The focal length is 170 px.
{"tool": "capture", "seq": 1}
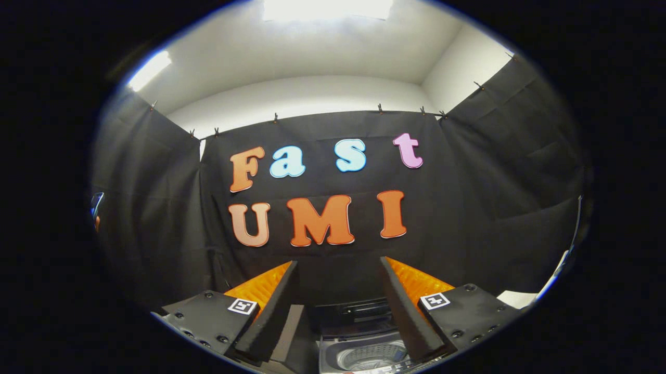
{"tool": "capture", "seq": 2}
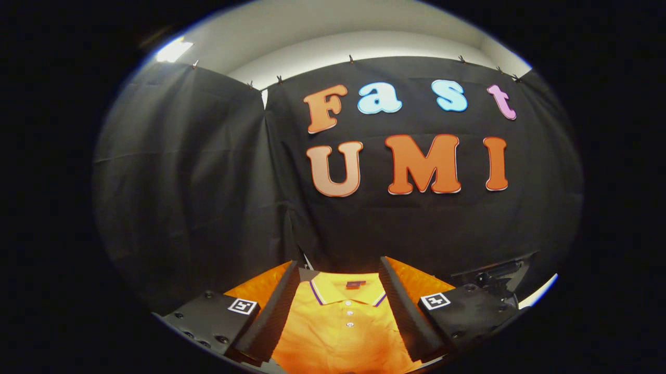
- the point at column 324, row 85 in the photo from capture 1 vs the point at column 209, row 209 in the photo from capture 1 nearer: point at column 209, row 209 in the photo from capture 1
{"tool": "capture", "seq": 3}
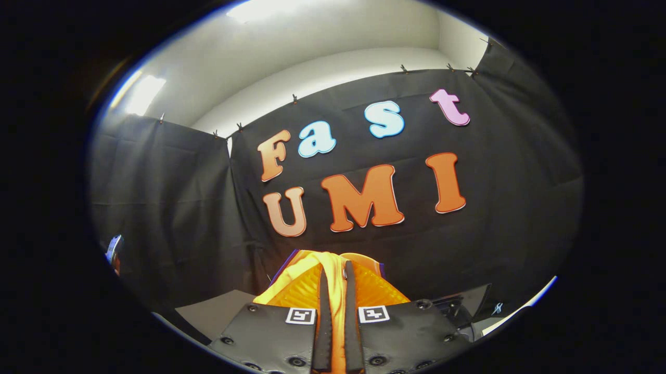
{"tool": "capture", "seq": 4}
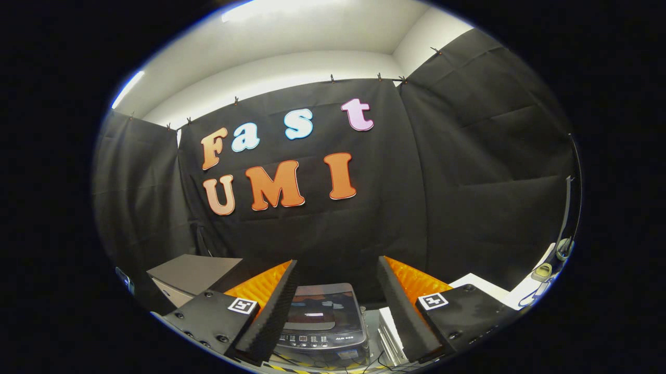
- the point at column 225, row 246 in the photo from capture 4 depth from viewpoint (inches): 42.0
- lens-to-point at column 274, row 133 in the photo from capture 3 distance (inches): 40.1
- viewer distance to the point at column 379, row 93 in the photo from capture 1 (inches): 63.3
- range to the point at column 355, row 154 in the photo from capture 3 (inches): 33.2
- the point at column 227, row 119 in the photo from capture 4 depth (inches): 39.2
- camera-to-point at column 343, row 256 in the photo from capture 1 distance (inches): 36.0
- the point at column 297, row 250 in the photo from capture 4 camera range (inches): 41.7
